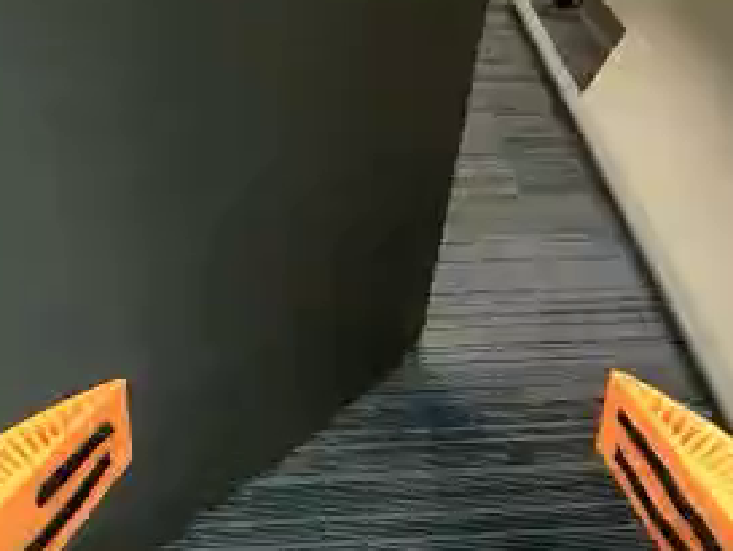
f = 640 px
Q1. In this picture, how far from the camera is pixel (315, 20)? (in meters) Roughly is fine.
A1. Depth: 0.56 m.

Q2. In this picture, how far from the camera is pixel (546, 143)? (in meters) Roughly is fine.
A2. Depth: 1.60 m.

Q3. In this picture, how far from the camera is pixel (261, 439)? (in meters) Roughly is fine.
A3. Depth: 0.96 m.

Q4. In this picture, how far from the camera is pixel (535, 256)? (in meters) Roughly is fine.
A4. Depth: 1.36 m.

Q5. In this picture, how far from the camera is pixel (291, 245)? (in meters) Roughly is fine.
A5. Depth: 0.73 m.

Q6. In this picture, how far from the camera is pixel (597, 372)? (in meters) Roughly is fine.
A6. Depth: 1.18 m.

